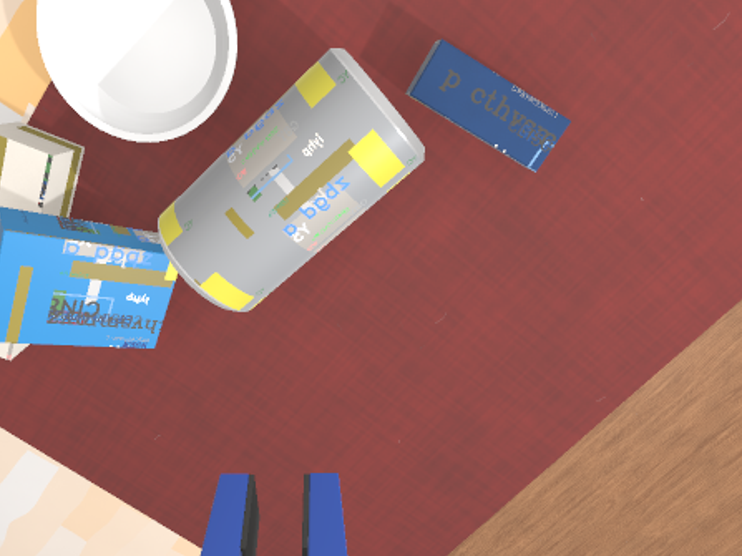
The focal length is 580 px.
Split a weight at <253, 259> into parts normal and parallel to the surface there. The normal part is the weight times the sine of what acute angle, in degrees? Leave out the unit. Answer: 70
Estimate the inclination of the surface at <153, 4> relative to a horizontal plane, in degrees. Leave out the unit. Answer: 0
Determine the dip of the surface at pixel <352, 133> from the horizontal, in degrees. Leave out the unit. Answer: 2
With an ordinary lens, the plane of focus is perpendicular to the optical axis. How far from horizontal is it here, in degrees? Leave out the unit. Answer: 19
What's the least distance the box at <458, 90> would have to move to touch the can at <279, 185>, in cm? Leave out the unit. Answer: 1.0
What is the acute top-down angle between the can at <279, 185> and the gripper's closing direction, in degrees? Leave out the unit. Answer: 41
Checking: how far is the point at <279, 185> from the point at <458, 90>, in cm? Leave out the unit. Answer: 10.0
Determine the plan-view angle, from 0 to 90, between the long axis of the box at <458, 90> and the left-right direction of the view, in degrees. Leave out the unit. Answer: 31
